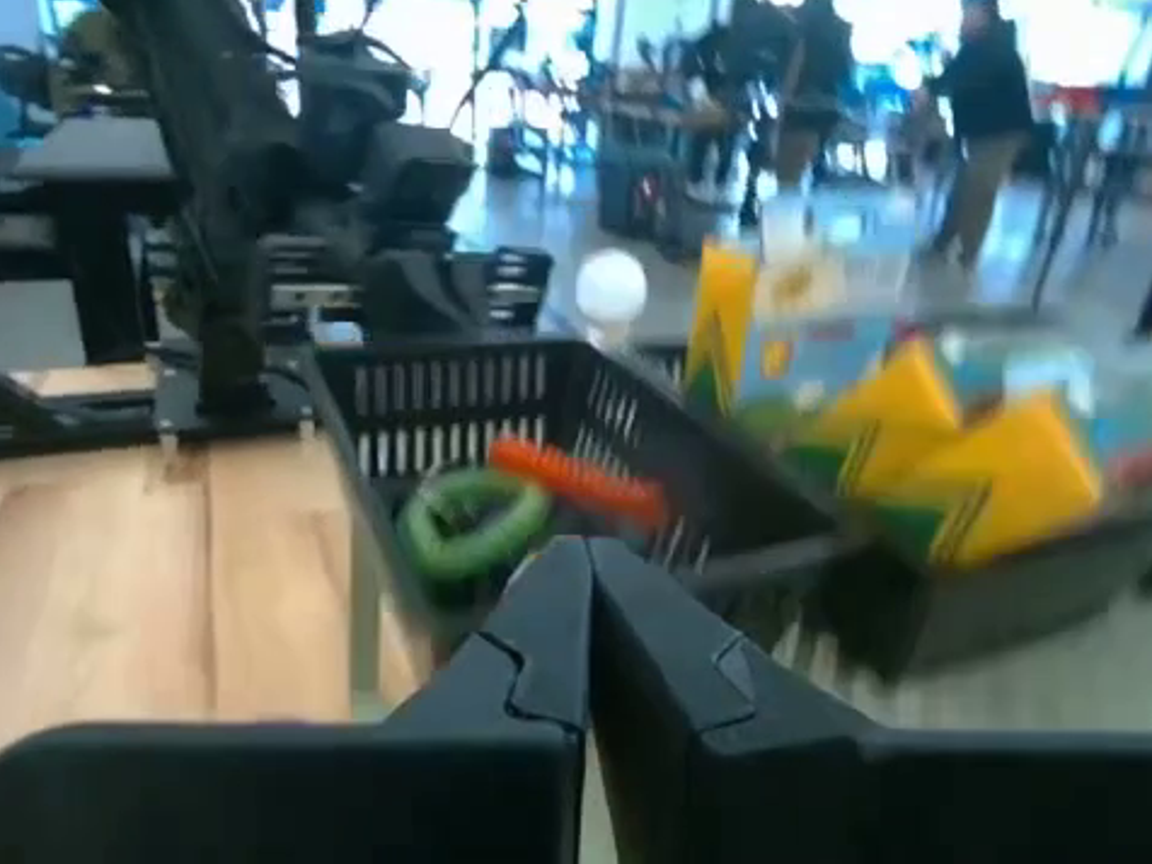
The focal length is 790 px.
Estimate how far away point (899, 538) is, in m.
0.186
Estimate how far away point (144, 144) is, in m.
1.115
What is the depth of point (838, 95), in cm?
413.7
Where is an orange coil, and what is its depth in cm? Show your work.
Location: (579, 480)
Endpoints: (489, 449), (665, 510)
Apparent span = √((665 − 489)² + (510 − 449)²) = 186 px
True span ≈ 5.7 cm
Distance from the camera = focal length × true span ÷ apparent span = 790 × 5.7 ÷ 186 = 24.2 cm
